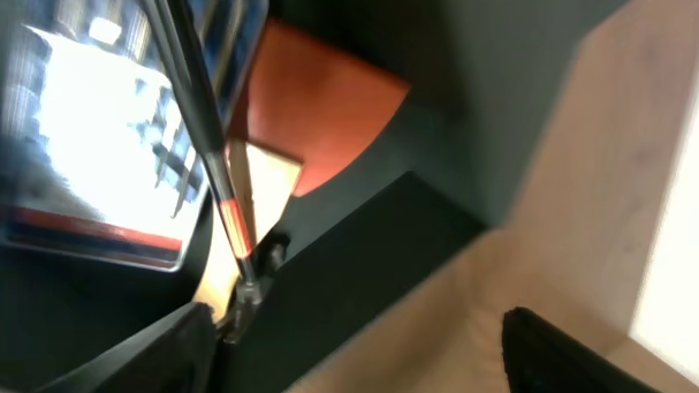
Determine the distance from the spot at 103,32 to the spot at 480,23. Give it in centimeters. Approx. 19.5 centimetres.
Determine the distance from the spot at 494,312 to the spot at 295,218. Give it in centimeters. Approx. 29.9 centimetres.
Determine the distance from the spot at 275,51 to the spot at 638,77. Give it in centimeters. Approx. 33.9 centimetres.
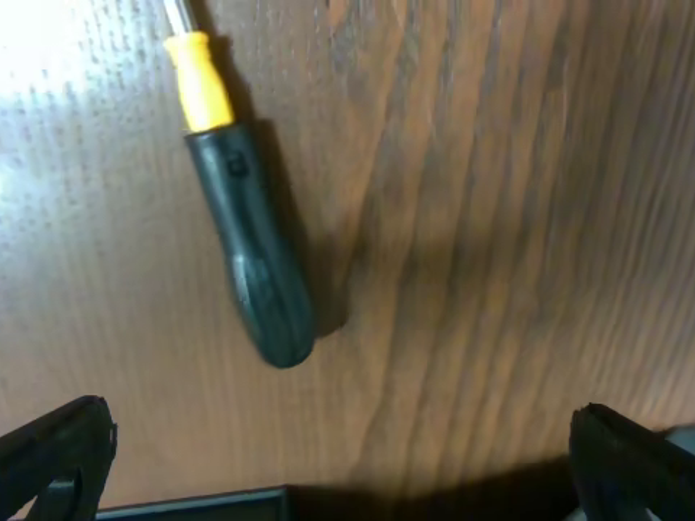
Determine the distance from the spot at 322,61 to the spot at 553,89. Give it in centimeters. Approx. 6.8 centimetres.
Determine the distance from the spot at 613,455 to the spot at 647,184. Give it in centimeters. Approx. 10.5 centimetres.
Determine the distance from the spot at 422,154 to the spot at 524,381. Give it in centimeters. Approx. 9.8 centimetres.
